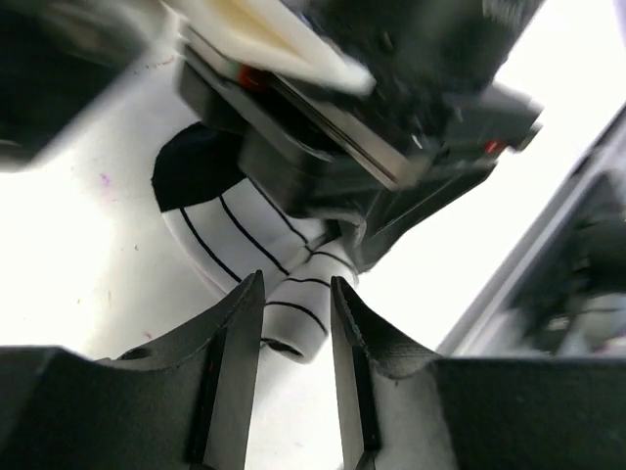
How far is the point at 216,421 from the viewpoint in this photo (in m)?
0.08

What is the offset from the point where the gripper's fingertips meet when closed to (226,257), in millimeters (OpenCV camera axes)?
(-33, -9, 26)

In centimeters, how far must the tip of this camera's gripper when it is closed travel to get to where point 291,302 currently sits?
1.4

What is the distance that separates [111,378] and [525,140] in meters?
0.13

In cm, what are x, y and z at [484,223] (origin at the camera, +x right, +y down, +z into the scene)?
(12.8, -1.0, 28.2)

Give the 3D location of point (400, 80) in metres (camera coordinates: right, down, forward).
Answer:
(0.017, -0.030, 0.074)

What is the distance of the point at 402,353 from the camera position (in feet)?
0.25

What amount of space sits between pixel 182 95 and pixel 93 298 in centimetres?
9.0

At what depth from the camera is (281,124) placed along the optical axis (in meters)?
0.08

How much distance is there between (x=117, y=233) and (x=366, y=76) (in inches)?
4.81

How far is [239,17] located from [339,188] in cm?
3.7

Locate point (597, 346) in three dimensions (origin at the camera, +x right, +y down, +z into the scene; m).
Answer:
(0.271, 0.103, 0.359)

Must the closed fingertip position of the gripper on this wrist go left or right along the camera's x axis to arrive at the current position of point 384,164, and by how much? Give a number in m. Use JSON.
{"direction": "right", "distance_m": 0.020}

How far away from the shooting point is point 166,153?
0.16 m

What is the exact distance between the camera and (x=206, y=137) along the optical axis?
162 millimetres

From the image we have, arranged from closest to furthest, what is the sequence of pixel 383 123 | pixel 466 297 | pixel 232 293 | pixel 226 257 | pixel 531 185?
pixel 383 123 → pixel 232 293 → pixel 226 257 → pixel 466 297 → pixel 531 185

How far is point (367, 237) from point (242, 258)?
0.06 metres

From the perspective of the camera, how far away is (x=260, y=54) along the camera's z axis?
0.07 metres

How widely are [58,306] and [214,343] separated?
0.310 feet

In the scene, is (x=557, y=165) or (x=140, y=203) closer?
(x=140, y=203)

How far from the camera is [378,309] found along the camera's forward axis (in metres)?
0.22

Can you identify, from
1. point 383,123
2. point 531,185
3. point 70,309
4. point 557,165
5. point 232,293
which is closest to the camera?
point 383,123

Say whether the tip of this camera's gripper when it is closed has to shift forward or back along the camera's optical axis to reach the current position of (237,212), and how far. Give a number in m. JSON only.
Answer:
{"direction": "forward", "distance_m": 0.029}

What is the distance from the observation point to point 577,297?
0.33 m

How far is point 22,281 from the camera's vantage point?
0.14 metres

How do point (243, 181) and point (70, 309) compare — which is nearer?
point (70, 309)
